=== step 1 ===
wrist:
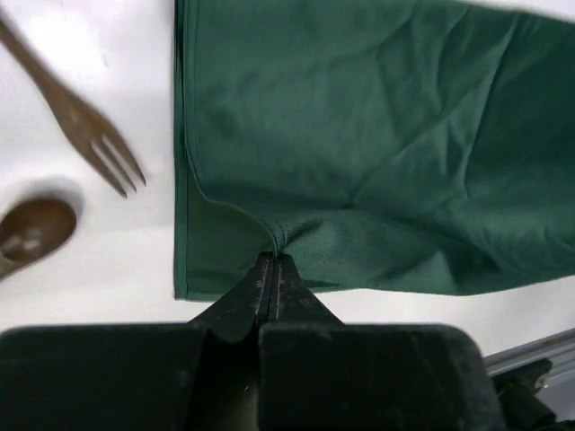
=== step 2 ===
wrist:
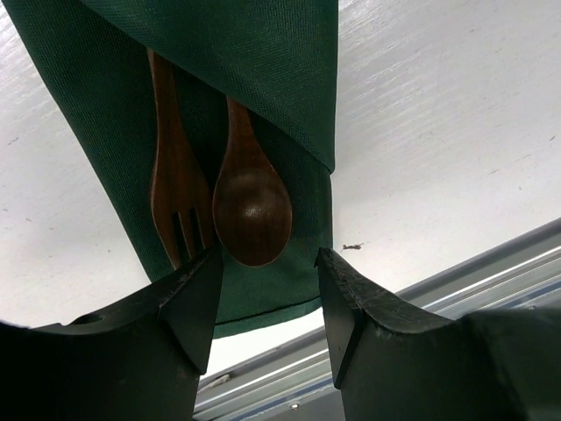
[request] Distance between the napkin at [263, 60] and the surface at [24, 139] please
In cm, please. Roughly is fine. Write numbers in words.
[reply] nine centimetres
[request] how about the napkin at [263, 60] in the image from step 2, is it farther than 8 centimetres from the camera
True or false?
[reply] true
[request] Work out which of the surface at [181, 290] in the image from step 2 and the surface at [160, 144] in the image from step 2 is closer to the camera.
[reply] the surface at [181, 290] in the image from step 2
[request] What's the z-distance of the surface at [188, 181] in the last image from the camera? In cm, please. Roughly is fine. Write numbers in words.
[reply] thirteen centimetres
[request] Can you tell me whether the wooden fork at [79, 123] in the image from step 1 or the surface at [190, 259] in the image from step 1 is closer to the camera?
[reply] the wooden fork at [79, 123] in the image from step 1
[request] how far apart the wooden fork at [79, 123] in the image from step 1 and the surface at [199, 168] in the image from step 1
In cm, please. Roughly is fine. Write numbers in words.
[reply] seven centimetres
